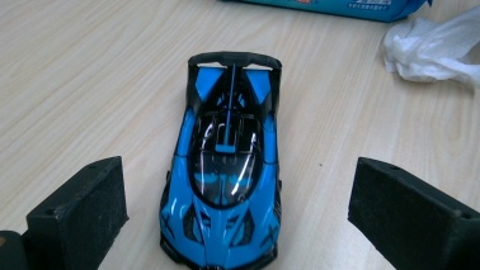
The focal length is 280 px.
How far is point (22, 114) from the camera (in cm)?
22.6
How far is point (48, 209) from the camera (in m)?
0.06
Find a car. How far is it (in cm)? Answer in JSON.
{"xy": [220, 211], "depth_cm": 15.1}
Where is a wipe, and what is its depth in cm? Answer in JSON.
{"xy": [429, 46], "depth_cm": 21.1}
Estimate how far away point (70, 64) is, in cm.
25.8
